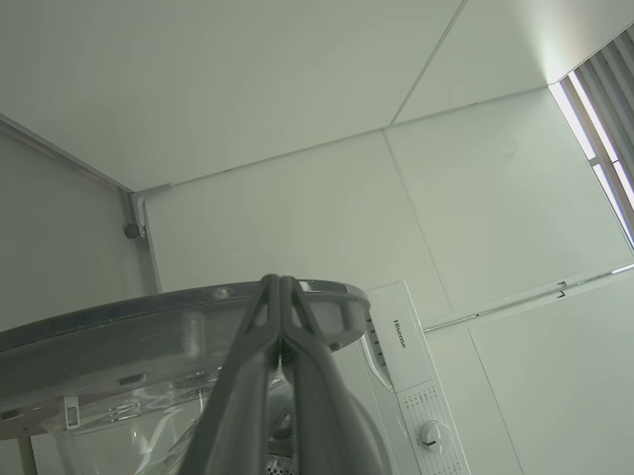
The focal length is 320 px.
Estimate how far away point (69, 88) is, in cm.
68.2
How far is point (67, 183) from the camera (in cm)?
103.1
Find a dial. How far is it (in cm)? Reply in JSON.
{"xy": [434, 435], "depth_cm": 54.5}
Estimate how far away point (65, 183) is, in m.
1.017
